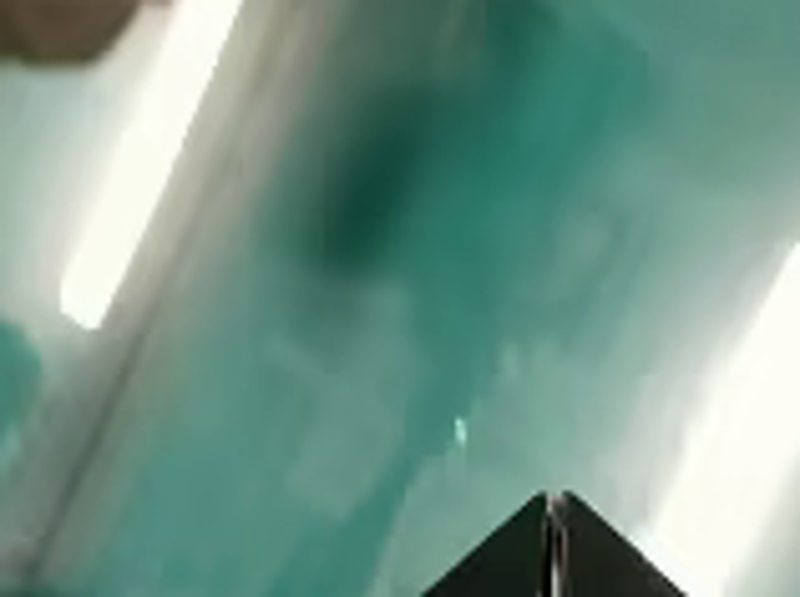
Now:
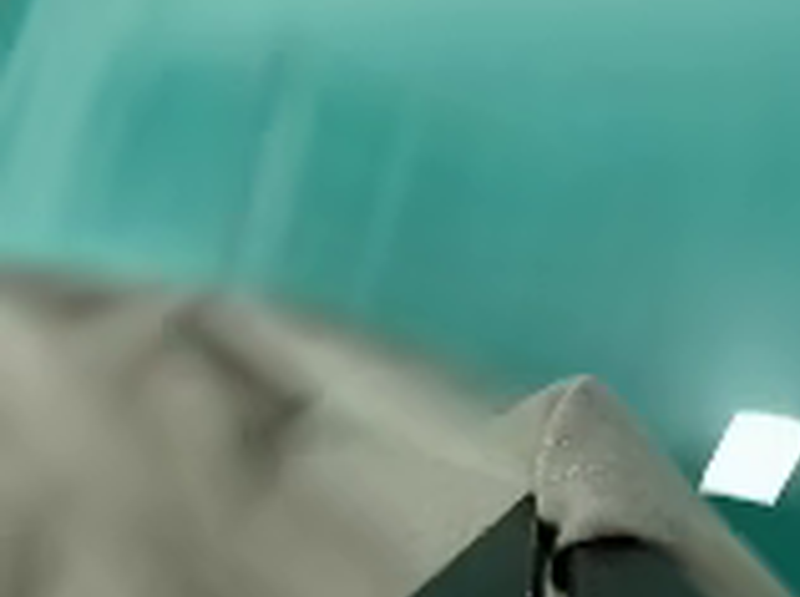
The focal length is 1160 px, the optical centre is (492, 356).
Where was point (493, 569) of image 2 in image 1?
on the gripper
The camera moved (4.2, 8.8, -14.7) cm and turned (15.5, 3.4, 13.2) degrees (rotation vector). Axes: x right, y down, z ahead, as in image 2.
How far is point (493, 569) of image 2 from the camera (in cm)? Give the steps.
Same point in image 1: it moves with the camera, so can't triangulate
Depth by eye ≈ 13.8 cm
